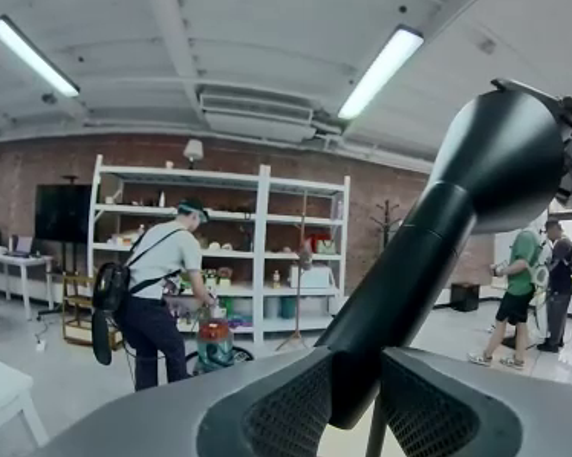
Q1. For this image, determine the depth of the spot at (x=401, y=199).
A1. About 334.6 cm

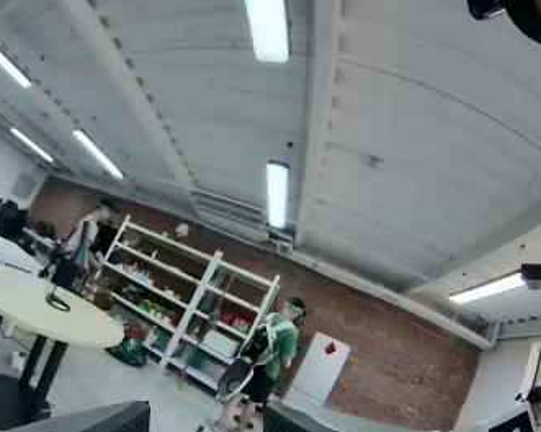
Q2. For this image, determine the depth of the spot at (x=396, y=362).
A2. About 336.2 cm

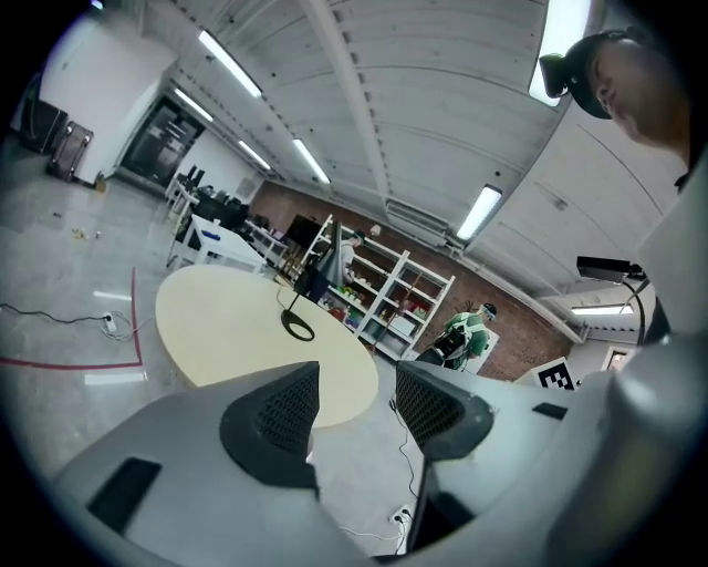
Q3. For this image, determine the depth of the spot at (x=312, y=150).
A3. About 284.8 cm

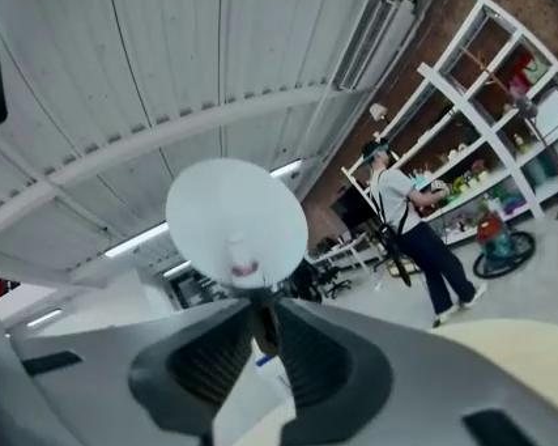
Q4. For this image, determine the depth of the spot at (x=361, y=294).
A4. About 311.8 cm

